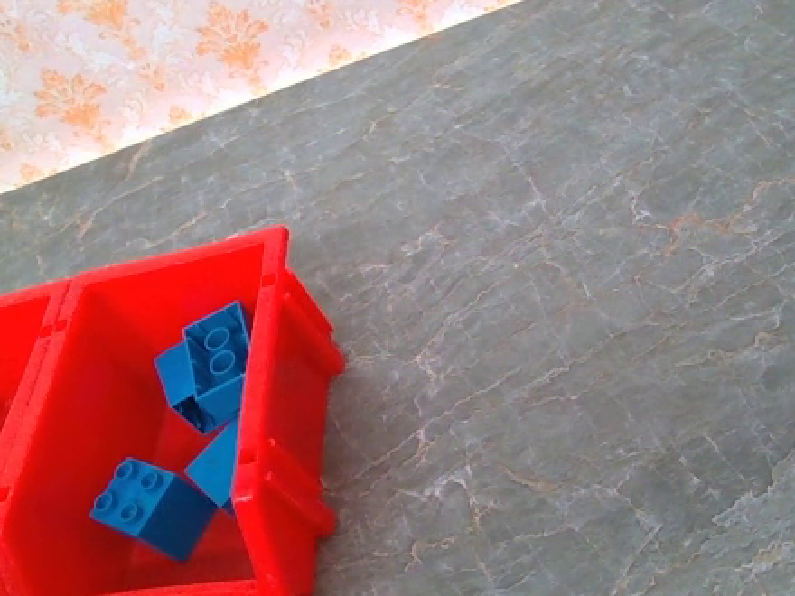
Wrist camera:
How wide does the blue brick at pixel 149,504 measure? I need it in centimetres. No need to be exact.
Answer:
Best guess: 3 centimetres.
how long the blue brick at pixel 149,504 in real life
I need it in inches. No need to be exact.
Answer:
That's around 2 inches.
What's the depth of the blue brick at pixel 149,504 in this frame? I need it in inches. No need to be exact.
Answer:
12 inches from the camera.
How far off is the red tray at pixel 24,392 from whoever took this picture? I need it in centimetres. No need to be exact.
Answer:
It's 32 centimetres away.
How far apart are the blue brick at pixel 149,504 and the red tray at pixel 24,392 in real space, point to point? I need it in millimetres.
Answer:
Around 78 millimetres.
